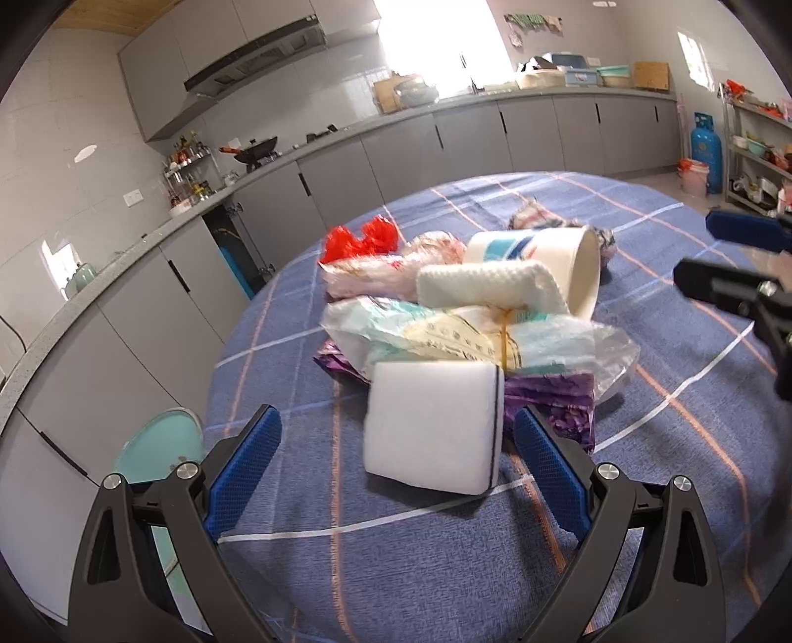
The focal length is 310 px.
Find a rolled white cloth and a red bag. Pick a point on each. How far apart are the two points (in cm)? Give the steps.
Rolled white cloth: at (490, 287), depth ≈ 15.3 cm
Red bag: at (357, 245), depth ≈ 29.8 cm
Offset in the image plane ≈ 10.7 cm
Depth offset = 29.8 − 15.3 = 14.5 cm
Total distance = √(offset in the image plane² + depth offset²) = √(10.7² + 14.5²) = 18.0 cm
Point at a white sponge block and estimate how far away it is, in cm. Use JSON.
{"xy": [436, 426], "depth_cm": 11.8}
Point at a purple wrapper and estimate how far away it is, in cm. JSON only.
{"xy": [555, 396], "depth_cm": 11.6}
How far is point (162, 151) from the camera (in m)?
1.51
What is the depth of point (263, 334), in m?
0.30
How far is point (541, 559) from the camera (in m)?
0.08
